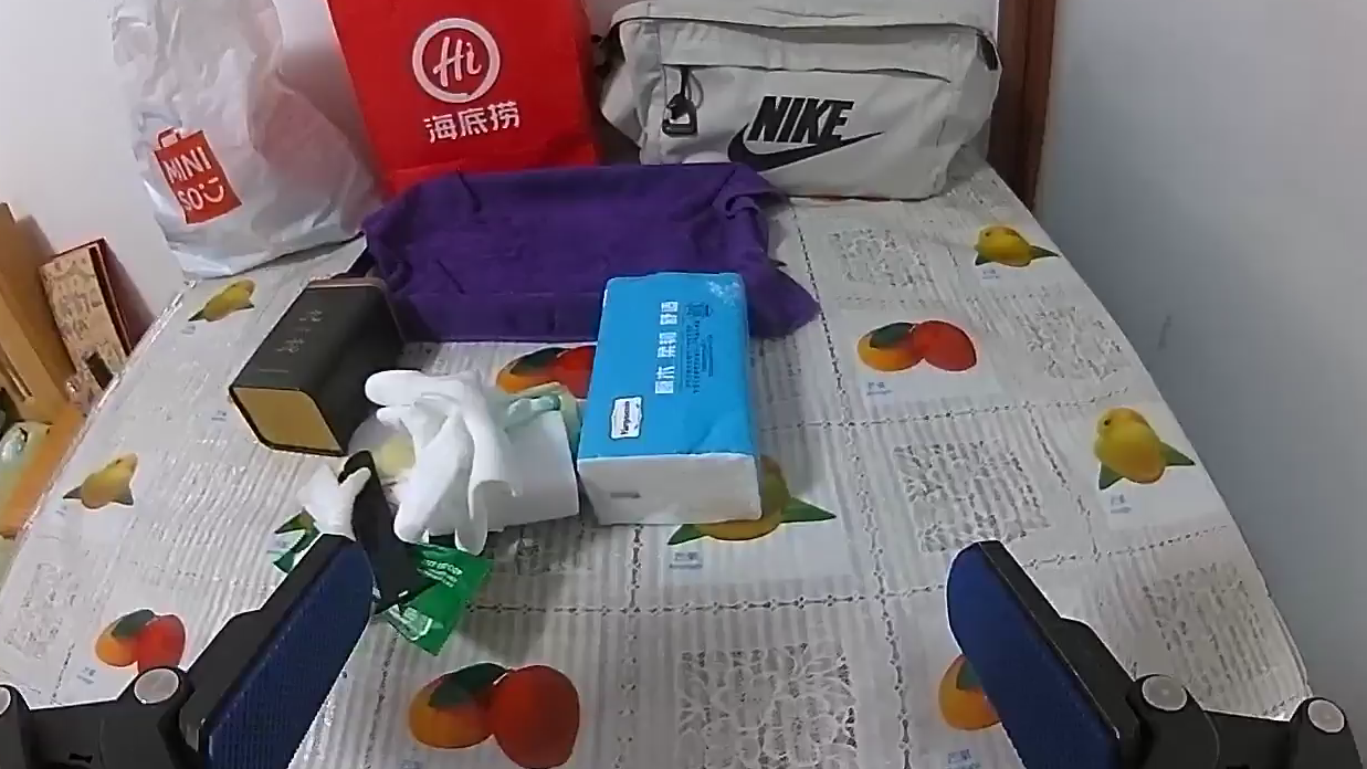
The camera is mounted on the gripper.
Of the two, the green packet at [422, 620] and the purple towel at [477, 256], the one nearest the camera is the green packet.
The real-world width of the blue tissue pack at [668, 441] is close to 8.4 cm.
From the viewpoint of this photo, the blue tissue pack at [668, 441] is 32.8 cm away.
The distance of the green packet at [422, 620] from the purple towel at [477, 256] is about 36.9 cm.
